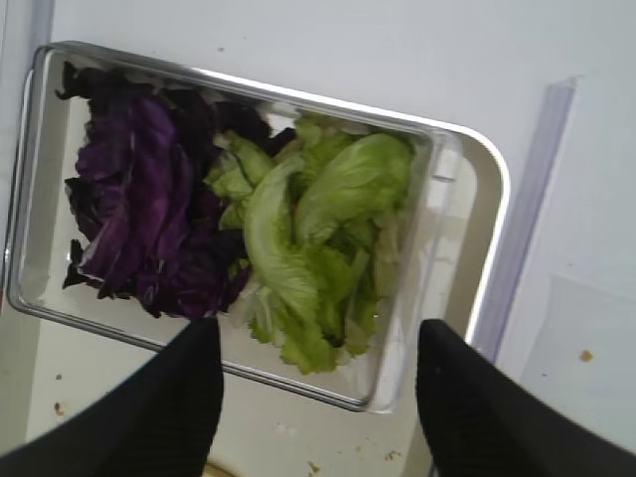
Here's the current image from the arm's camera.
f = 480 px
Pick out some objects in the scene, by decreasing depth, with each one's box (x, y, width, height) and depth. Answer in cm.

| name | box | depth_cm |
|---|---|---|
| clear plastic container | [6, 43, 502, 368] | 27.2 |
| green lettuce leaf | [219, 202, 26, 28] | 25.5 |
| green lettuce leaf | [272, 139, 31, 25] | 25.2 |
| green lettuce leaf | [295, 116, 61, 80] | 24.7 |
| green lettuce leaf | [345, 249, 33, 107] | 24.6 |
| green lettuce leaf | [280, 318, 58, 56] | 24.3 |
| green lettuce leaf | [204, 153, 49, 48] | 24.2 |
| green lettuce leaf | [327, 220, 51, 39] | 24.1 |
| green lettuce leaf | [225, 131, 49, 55] | 23.9 |
| green lettuce leaf | [244, 157, 76, 166] | 23.8 |
| green lettuce leaf | [295, 133, 118, 112] | 22.7 |

